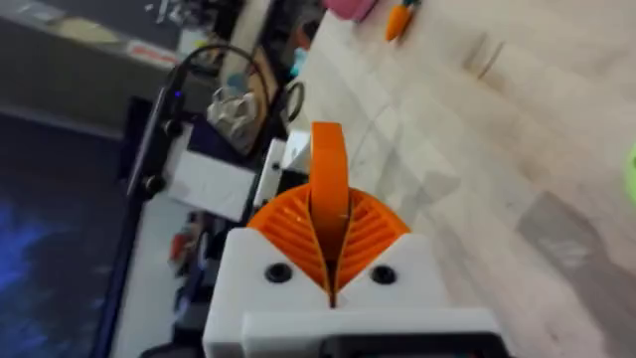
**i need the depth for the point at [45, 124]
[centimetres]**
Around 278.6 centimetres.

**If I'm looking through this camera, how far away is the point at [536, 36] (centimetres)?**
Around 35.5 centimetres.

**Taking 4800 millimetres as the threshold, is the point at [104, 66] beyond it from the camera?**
No.

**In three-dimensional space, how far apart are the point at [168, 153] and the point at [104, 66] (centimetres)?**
Around 302.0 centimetres.

